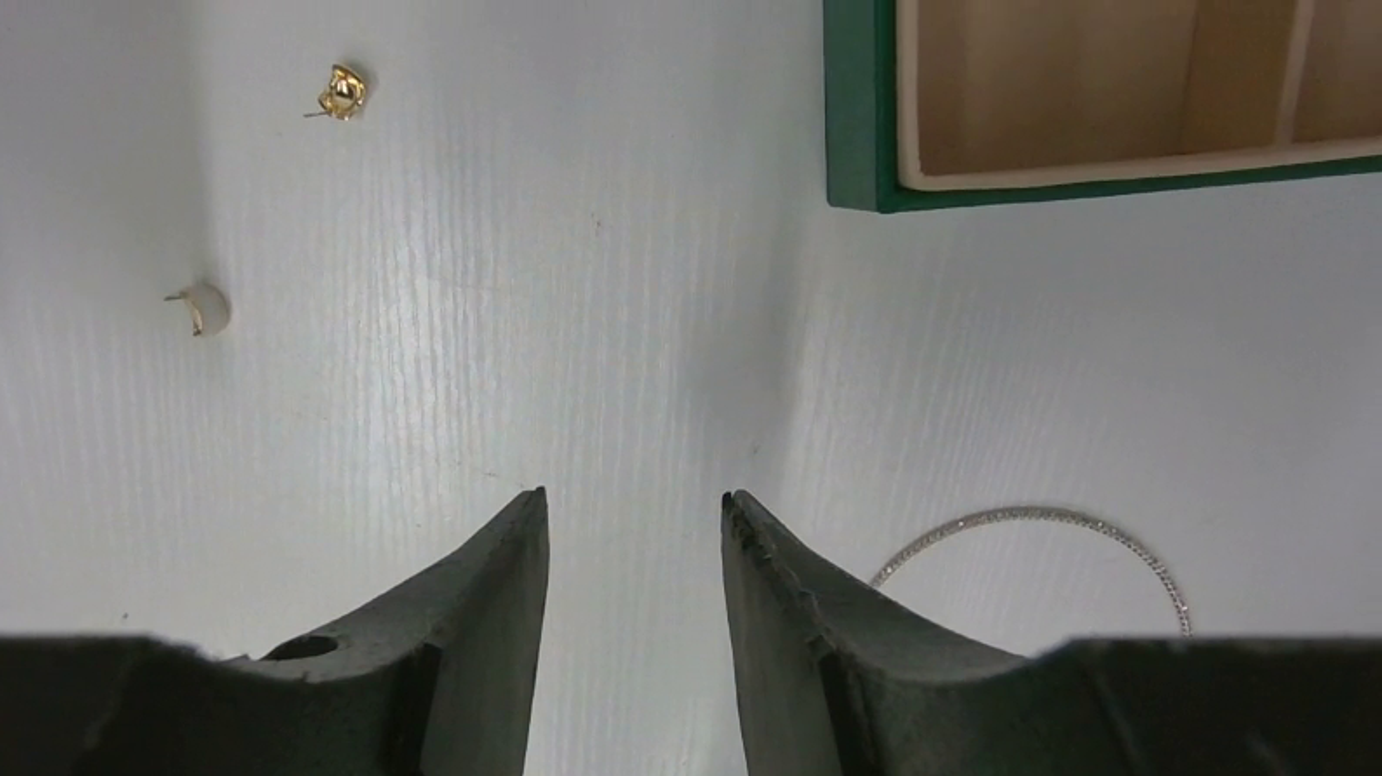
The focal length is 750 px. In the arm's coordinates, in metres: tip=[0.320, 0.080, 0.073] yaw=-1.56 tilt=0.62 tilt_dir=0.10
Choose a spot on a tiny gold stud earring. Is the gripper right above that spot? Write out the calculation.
Tiny gold stud earring: at (343, 96)
Where the gripper would land: (649, 417)
Error right in the image: about -0.078 m
Error up in the image: about 0.085 m
Image right, in the arm's axes = (cos(yaw), sin(yaw)) = (cos(-1.56), sin(-1.56)) = (0.011, -1.000)
Image up, in the arm's axes = (-sin(yaw), cos(yaw)) = (1.000, 0.011)
Move = error right * image right + error up * image up = -0.078 * (0.011, -1.000) + 0.085 * (1.000, 0.011) = (0.084, 0.079) m
Goal = tip + move = (0.320, 0.080) + (0.084, 0.079) = (0.404, 0.159) m
Distance to move = sqrt(0.084^2 + 0.079^2) = 0.115 m
Lined up (within 0.02 m)? 0.115 >= 0.02, so no
